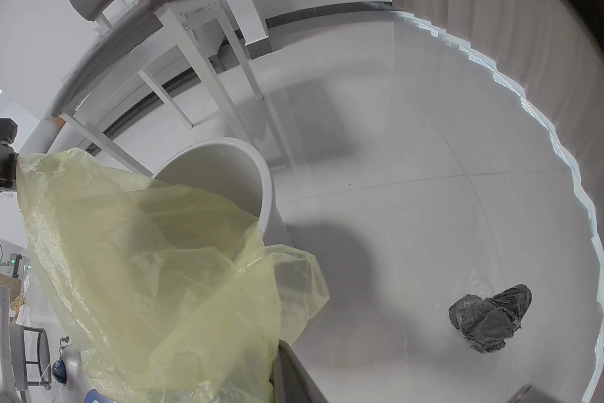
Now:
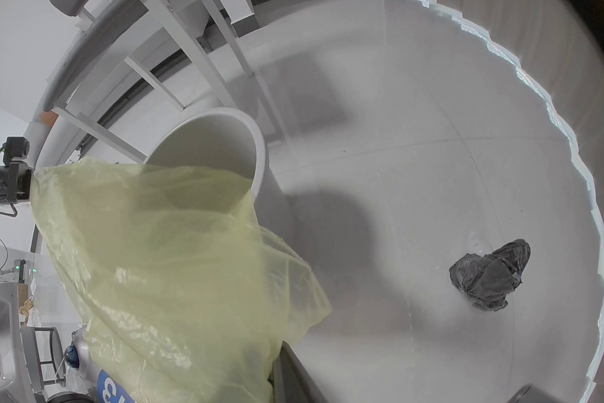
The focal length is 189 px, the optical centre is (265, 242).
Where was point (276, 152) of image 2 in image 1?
[282, 180]
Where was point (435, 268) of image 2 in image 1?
[435, 306]
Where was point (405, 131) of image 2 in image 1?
[410, 165]
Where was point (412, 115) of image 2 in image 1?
[418, 149]
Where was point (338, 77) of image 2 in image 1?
[346, 107]
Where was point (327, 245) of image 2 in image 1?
[327, 279]
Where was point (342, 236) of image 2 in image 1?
[343, 271]
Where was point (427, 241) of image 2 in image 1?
[427, 279]
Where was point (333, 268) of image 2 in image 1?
[332, 303]
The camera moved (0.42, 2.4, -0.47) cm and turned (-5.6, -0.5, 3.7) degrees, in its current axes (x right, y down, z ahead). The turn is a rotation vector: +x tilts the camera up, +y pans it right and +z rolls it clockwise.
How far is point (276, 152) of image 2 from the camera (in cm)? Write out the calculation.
Match in image 1: (282, 180)
Lens distortion: small
Corrected for the turn = (282, 180) rotated by (5.6, 0.5, -3.7) degrees = (280, 158)
Parallax in y = 158 − 152 = 6 px, too small to triangulate
Depth ≈ 44.9 cm
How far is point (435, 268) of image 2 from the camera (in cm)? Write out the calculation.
Match in image 1: (435, 306)
Lens distortion: too large to triangulate
Depth ≈ 27.5 cm
